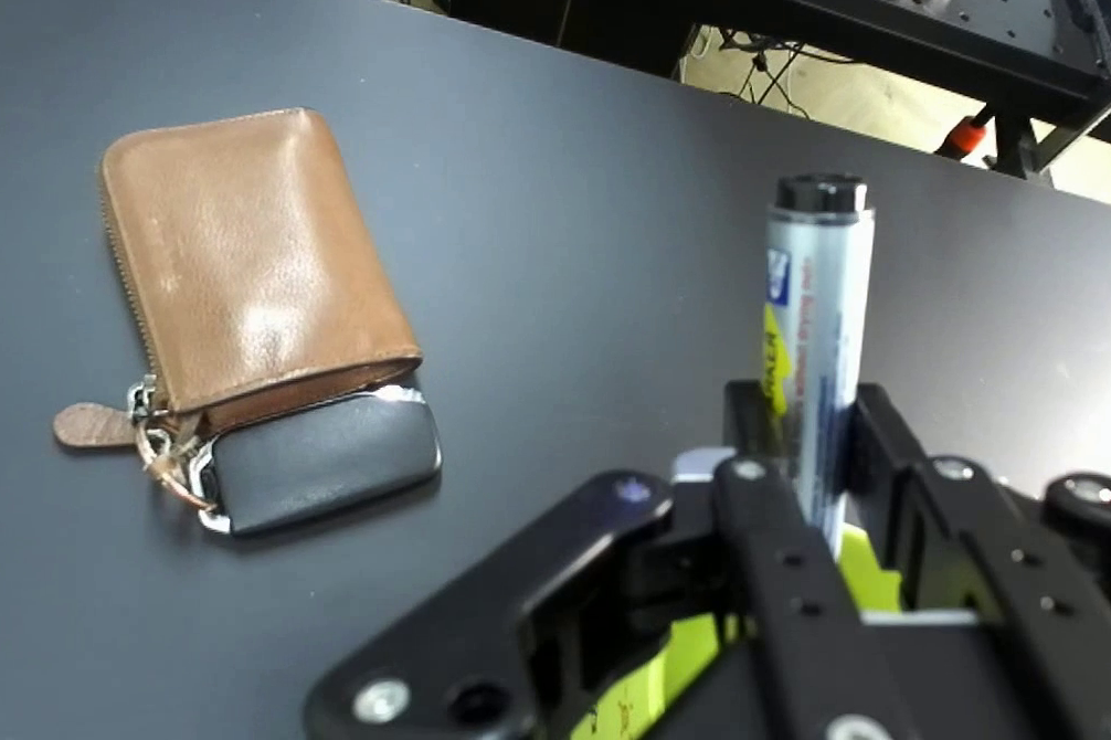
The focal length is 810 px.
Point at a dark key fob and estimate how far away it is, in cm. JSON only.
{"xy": [293, 467], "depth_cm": 25.1}
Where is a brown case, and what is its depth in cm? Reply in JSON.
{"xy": [274, 324], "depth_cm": 25.7}
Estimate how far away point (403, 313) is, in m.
0.29
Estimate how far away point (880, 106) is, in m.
1.62
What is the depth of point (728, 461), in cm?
13.0
